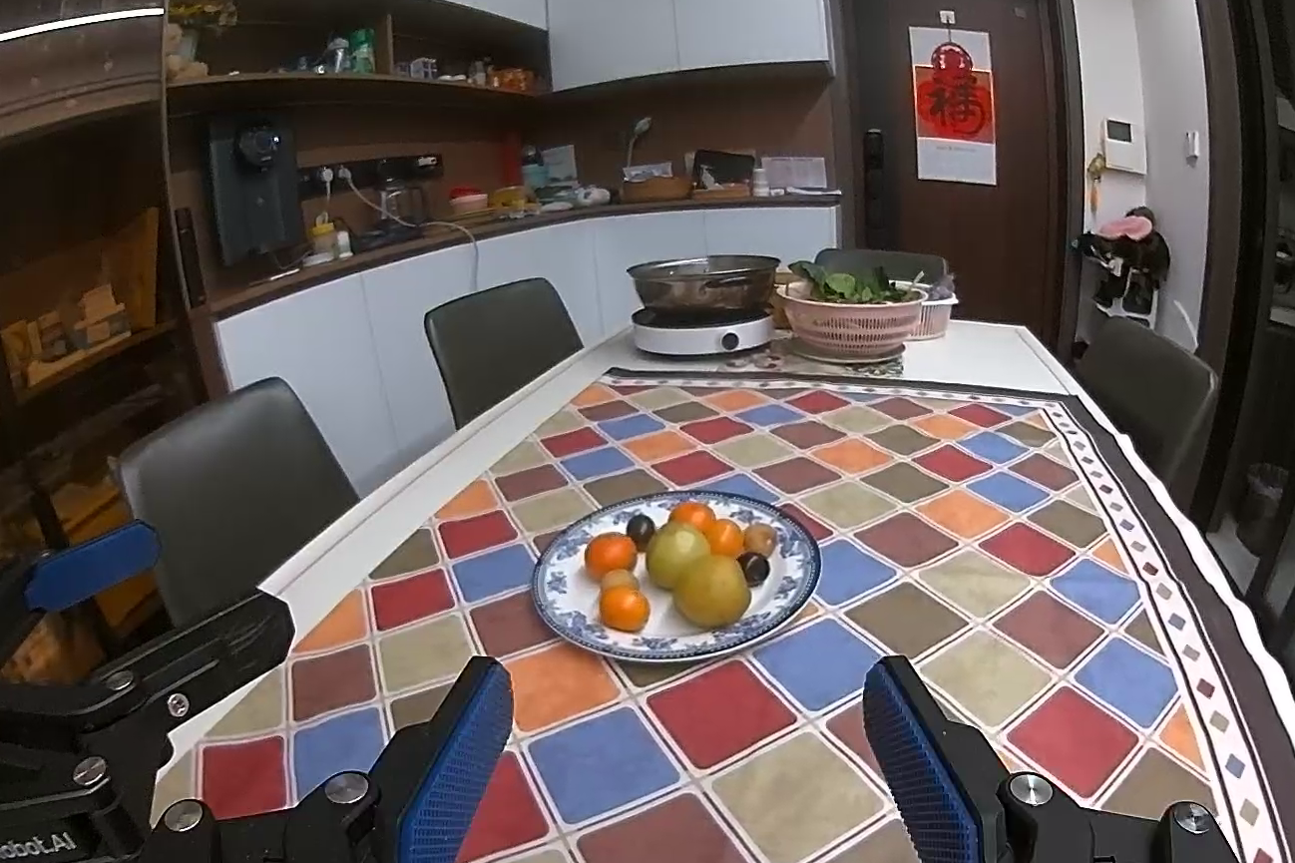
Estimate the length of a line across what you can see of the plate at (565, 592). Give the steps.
True span ~ 21.6 cm
Edges: (533, 583), (819, 568)
Span in the image = sqrt((819 - 533)**2 + (583 - 568)**2) = 286 px
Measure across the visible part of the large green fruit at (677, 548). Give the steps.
True span ~ 4.7 cm
Edges: (649, 574), (698, 530)
Span in the image = sqrt((698 - 649)**2 + (574 - 530)**2) = 66 px
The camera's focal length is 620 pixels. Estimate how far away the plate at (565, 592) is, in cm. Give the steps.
Depth = focal length * true span / span in the image = 620 * 21.6 / 286 = 46.8 cm
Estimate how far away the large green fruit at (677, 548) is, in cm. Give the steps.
Depth = focal length * true span / span in the image = 620 * 4.7 / 66 = 44.2 cm
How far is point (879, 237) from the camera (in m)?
2.284
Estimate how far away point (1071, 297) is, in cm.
199.1
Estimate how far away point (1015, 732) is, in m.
0.307
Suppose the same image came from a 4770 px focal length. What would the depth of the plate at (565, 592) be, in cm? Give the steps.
Depth = focal length * true span / span in the image = 4770 * 21.6 / 286 = 360.3 cm
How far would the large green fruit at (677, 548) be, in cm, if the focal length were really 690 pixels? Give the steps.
Depth = focal length * true span / span in the image = 690 * 4.7 / 66 = 49.1 cm
